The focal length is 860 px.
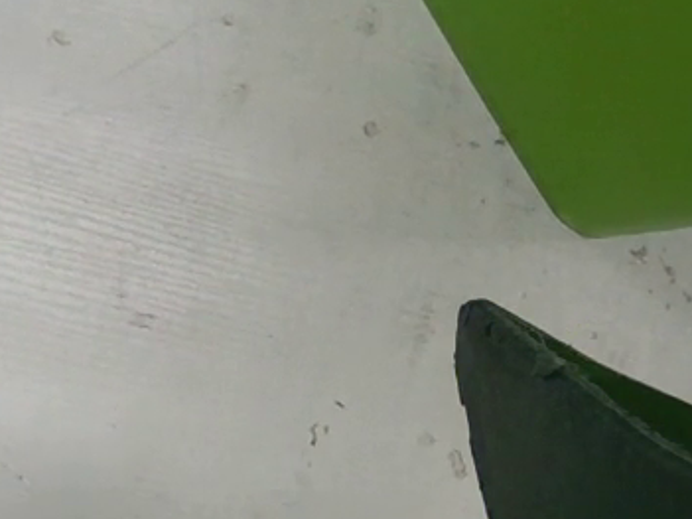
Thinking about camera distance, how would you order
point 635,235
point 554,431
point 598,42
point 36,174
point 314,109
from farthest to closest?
1. point 635,235
2. point 314,109
3. point 36,174
4. point 598,42
5. point 554,431

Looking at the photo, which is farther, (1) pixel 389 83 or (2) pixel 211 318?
(1) pixel 389 83

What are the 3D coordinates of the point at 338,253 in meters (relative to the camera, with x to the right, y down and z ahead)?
(-0.005, -0.003, 0.363)

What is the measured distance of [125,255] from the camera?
0.336 meters

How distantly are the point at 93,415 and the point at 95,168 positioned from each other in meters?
0.098

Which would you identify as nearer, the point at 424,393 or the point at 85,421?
the point at 85,421

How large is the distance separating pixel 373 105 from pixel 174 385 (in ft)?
0.483

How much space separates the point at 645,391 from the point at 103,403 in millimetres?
261

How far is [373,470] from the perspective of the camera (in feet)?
1.173

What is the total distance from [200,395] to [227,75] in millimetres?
134

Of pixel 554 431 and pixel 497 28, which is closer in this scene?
pixel 554 431

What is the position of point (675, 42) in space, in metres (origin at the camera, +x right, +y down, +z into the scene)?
(0.100, -0.067, 0.274)

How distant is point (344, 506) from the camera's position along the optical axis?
0.352 metres

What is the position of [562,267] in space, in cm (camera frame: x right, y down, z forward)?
(9.4, 0.3, 39.3)

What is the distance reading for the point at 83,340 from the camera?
1.076 ft

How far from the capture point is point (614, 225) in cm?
36.8

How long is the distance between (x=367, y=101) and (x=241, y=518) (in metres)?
0.182

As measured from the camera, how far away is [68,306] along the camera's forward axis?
327 millimetres

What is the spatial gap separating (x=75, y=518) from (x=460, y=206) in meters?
0.205

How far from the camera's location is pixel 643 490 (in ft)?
0.284

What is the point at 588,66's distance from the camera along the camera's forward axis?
0.316m

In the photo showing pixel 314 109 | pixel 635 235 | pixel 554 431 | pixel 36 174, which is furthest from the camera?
pixel 635 235

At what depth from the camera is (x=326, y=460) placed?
352 mm
